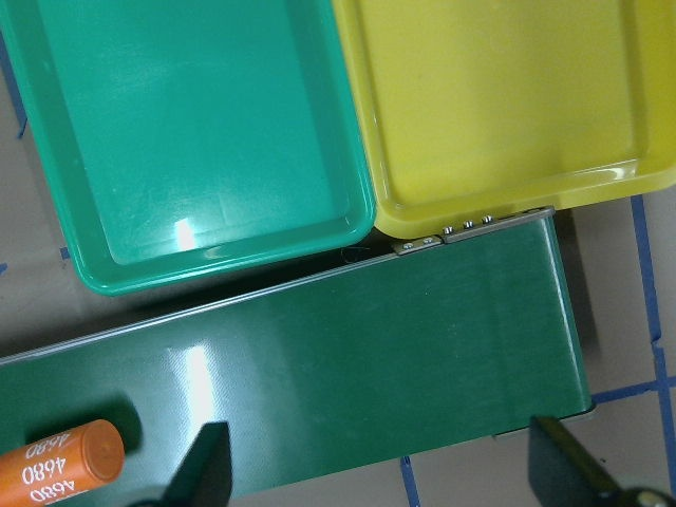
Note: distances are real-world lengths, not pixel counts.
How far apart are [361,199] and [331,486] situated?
0.27 metres

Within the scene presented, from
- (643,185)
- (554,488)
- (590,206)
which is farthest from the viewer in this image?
(590,206)

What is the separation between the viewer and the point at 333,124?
388mm

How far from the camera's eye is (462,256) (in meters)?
0.35

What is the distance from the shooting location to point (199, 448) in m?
0.13

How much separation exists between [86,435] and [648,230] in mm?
473

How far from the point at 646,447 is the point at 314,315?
336 millimetres

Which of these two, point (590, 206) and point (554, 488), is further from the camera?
point (590, 206)

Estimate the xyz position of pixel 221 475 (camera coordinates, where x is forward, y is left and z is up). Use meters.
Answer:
(0.135, 0.033, -0.061)

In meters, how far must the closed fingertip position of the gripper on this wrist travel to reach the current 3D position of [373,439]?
0.23

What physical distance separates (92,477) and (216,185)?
0.24 meters

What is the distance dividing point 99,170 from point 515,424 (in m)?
0.39

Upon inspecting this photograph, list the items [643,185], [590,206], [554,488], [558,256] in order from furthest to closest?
[590,206], [643,185], [558,256], [554,488]

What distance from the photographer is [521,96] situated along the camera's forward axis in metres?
0.40

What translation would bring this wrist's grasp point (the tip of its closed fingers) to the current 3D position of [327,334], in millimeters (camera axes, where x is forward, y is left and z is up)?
(201, 21, -2)

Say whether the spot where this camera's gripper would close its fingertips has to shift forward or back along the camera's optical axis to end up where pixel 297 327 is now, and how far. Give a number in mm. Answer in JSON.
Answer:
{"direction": "forward", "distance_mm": 201}

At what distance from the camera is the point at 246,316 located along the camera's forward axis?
14.21 inches

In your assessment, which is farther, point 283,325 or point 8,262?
point 8,262

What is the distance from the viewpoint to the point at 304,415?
0.37m

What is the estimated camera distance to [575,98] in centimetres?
39.4

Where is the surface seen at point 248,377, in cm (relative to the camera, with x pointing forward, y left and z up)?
(36.8, 6.8, -9.3)

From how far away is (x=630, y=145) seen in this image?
1.307ft

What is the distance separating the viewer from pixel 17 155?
0.41 m

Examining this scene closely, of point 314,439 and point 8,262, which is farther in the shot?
point 8,262

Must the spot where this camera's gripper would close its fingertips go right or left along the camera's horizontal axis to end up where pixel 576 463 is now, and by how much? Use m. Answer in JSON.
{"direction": "right", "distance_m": 0.045}

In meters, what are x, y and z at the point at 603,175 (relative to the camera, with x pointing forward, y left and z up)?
(0.389, -0.209, 0.062)

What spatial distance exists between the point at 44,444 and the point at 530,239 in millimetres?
386
